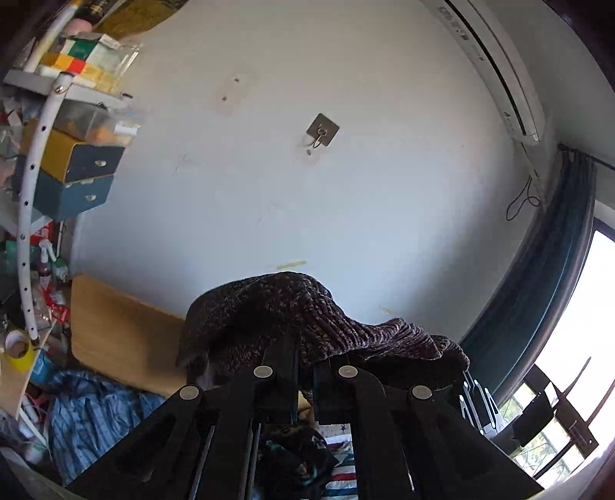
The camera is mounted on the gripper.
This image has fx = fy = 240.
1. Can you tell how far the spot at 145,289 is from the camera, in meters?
0.579
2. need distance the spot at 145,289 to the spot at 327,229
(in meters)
0.580
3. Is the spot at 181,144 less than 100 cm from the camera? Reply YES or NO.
YES.
